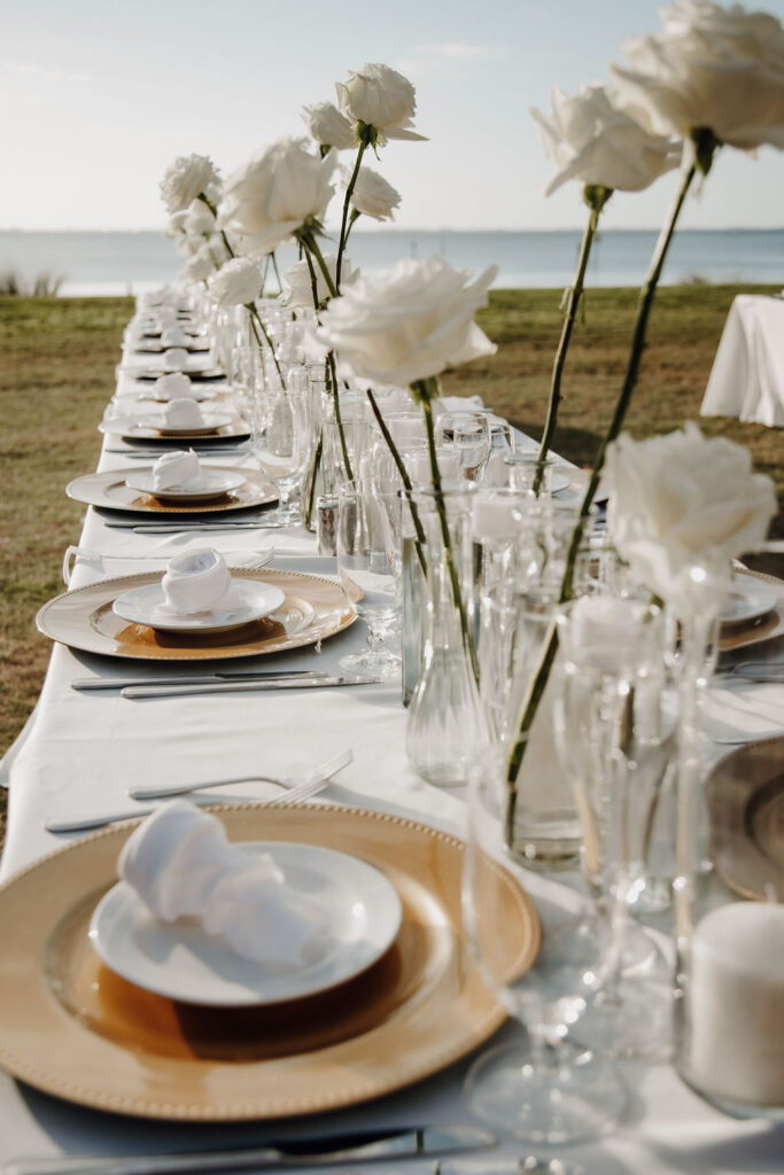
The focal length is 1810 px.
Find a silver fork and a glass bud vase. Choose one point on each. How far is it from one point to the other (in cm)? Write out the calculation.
Silver fork: at (138, 812), depth ~ 125.7 cm
Glass bud vase: at (445, 647), depth ~ 130.1 cm
Offset across the image ~ 24.3 cm
Depth offset = 130.1 - 125.7 = 4.4 cm
Straight-line distance = sqrt(offset across the image**2 + depth offset**2) = sqrt(24.3**2 + 4.4**2) = 24.7 cm
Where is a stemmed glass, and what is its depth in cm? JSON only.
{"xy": [614, 802], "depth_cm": 95.5}
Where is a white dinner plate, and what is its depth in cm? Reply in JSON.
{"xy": [235, 973], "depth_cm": 103.0}
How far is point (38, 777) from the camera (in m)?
1.329
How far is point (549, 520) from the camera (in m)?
1.192
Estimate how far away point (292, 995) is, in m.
1.008
